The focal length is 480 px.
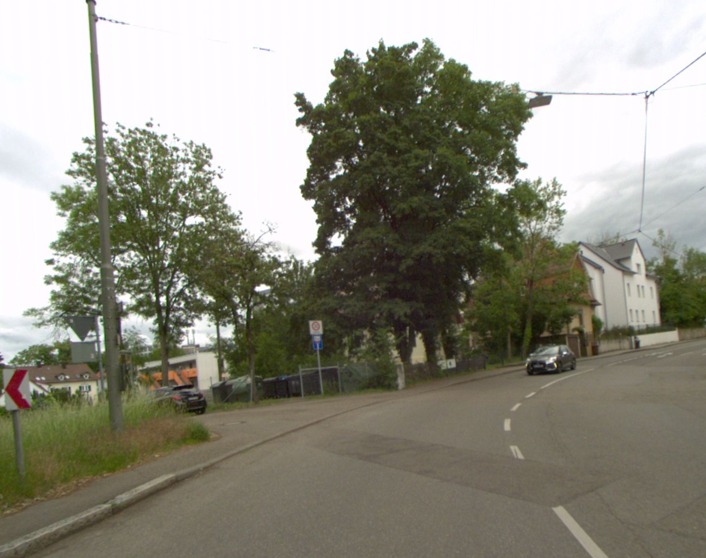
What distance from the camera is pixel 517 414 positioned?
11.8 meters

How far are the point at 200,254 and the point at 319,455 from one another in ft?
81.2

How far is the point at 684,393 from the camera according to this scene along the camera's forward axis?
1385cm

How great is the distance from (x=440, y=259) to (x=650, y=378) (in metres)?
10.1

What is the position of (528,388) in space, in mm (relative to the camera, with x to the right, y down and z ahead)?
(6962, 4263, 18074)

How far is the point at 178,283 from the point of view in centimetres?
3354

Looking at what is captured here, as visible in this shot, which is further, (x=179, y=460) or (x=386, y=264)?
(x=386, y=264)

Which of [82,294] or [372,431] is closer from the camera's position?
[372,431]

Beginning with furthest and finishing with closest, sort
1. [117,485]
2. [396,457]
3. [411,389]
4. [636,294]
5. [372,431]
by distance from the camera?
[636,294]
[411,389]
[372,431]
[396,457]
[117,485]

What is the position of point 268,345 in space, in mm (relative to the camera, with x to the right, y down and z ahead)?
(-6321, 5218, 37211)

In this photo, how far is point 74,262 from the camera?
34.4 m

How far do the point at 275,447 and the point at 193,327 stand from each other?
79.9 ft

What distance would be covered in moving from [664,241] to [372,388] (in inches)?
2425

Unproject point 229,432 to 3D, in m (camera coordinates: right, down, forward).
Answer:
(-3.02, 3.80, 11.74)

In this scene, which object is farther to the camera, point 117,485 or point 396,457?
point 396,457

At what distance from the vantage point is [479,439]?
884 centimetres

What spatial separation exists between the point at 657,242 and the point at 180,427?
7308 cm

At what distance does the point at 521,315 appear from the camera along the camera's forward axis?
1528 inches

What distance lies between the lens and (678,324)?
5847 cm

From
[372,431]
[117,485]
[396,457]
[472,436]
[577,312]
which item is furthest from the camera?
[577,312]

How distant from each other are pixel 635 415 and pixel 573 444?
12.9 ft

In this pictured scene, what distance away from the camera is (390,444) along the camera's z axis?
8811 mm

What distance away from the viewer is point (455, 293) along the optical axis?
26.5m
